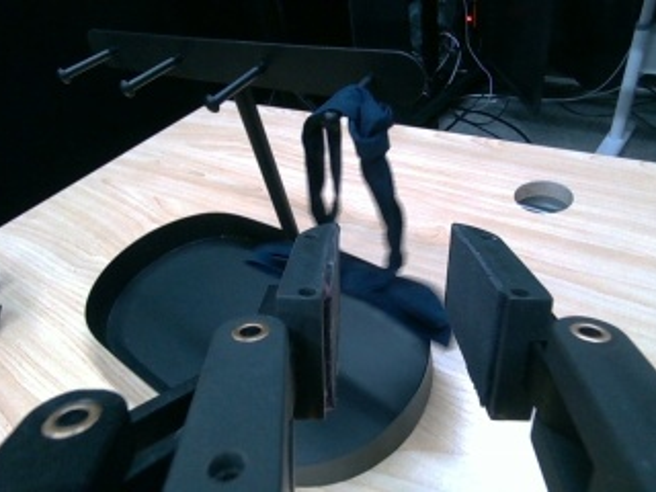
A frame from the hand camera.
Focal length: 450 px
From the camera, point (23,351) is more distant than point (312,396) by 0.309m.
Comparing point (511,300) and point (337,113), the smaller distance from the camera belongs to point (511,300).
Measured point to point, point (337,113) and point (48,312) are 0.366m apart.
Measured from the camera, the farther of point (449,431) and point (505,101) is point (505,101).
Along the camera's viewing axis, point (48,312) is 0.419m out.
distance from point (312,396) to point (449,431) is roughly 0.206m
